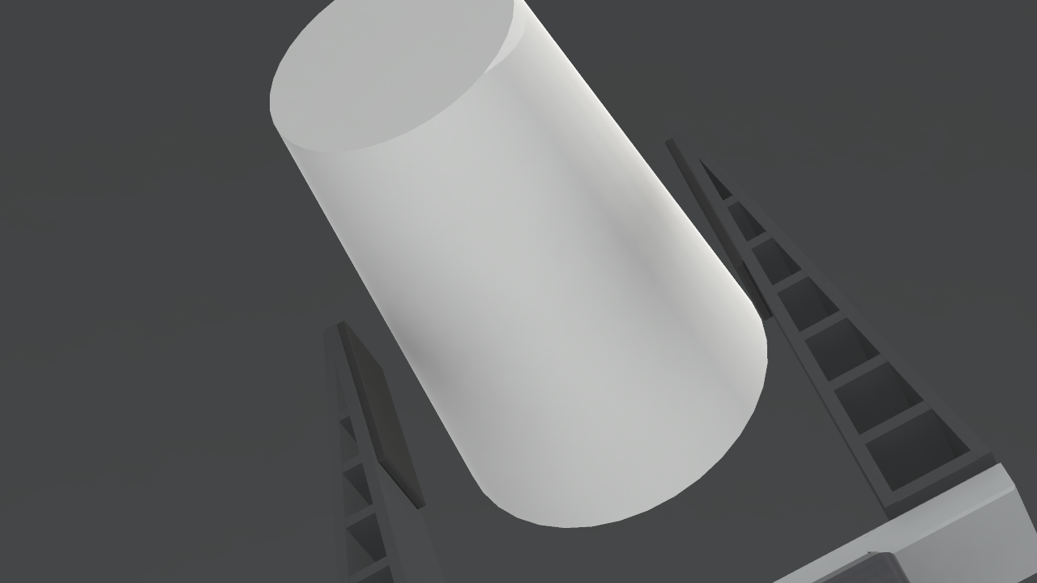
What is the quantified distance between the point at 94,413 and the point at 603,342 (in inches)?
58.76

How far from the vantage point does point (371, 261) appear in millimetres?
388

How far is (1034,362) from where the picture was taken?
6.179 feet

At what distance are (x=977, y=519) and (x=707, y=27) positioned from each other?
2113 mm

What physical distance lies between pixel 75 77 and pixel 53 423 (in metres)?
0.62

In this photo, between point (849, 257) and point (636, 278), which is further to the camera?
point (849, 257)

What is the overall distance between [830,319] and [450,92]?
0.267 ft

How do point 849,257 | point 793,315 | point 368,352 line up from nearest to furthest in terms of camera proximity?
point 793,315 → point 368,352 → point 849,257

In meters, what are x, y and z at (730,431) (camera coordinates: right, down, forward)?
(0.046, 0.030, 0.424)

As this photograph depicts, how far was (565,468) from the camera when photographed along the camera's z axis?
41.6cm

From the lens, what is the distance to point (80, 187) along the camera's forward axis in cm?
211.7

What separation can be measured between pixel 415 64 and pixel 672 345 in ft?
0.27

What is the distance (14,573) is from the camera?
1.67 meters

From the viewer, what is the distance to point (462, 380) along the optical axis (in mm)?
404

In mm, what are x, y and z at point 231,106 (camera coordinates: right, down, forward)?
(-331, -213, 2245)

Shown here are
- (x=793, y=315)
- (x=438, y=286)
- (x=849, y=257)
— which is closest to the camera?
(x=793, y=315)

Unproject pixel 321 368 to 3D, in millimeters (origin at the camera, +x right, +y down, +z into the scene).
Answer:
(-190, 74, 1878)

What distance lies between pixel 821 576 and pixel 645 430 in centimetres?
10.4

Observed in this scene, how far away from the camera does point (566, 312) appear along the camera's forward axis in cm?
39.0

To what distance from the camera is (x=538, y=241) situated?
38.0 centimetres

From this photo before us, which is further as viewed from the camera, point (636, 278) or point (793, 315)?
point (636, 278)

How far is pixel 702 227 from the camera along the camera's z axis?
6.749ft

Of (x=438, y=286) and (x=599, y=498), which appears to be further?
(x=599, y=498)
